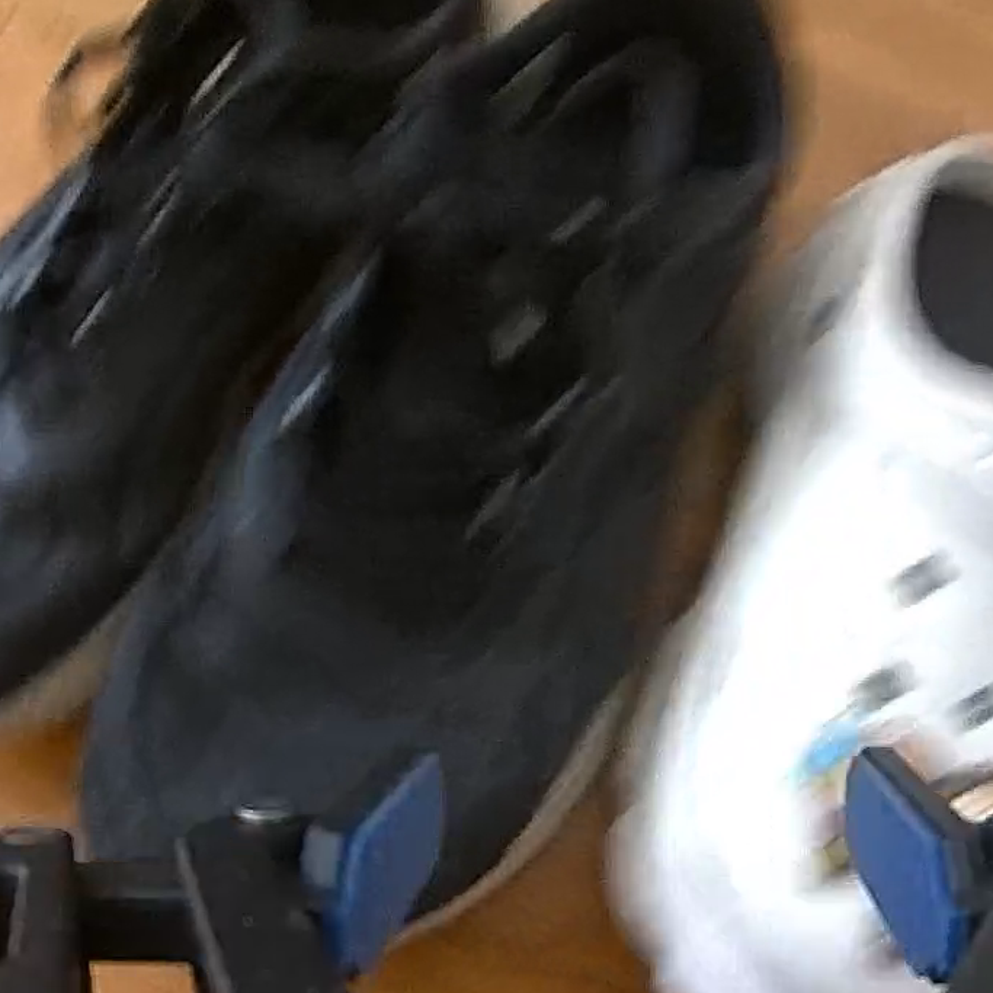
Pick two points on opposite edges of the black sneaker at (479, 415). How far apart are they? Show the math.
Actual size ≈ 8.7 cm
Edges: (299, 345), (665, 488)
Apparent size = sqrt((665 - 299)^2 + (488 - 345)^2) = 393 px
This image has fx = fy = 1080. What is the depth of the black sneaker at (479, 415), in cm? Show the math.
Depth = focal length * actual size / apparent size = 1080 * 8.7 / 393 = 23.9 cm
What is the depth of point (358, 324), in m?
0.221
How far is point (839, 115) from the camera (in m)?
0.356
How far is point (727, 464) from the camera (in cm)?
29.2
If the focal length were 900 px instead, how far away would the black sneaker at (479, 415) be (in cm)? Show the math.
Depth = focal length * actual size / apparent size = 900 * 8.7 / 393 = 19.9 cm
